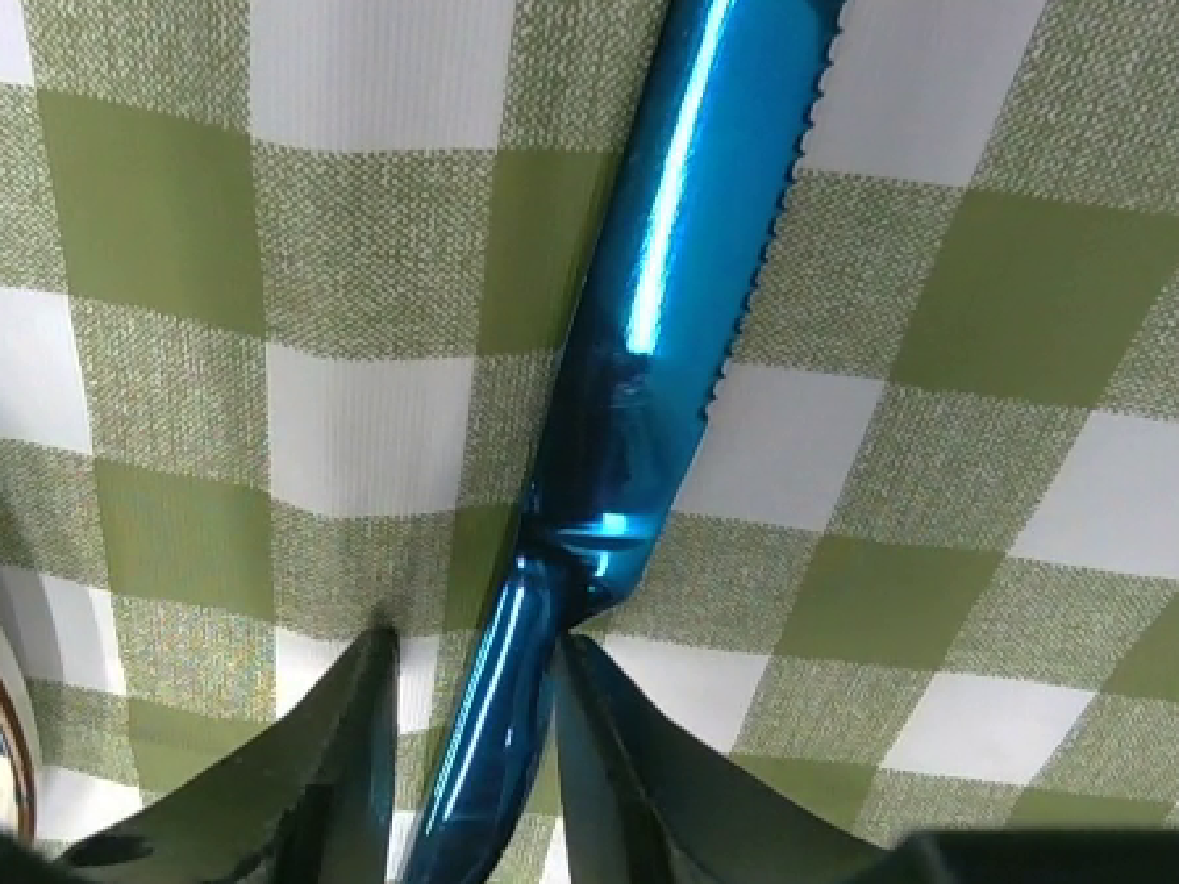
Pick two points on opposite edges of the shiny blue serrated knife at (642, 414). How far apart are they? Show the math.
Real size ≈ 1.9 cm
Endpoints: (556, 387), (701, 433)
Size in pixels = √((701 - 556)² + (433 - 387)²) = 152 px
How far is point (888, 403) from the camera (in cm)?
12.6
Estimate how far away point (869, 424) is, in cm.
12.8
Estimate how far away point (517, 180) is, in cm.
10.9
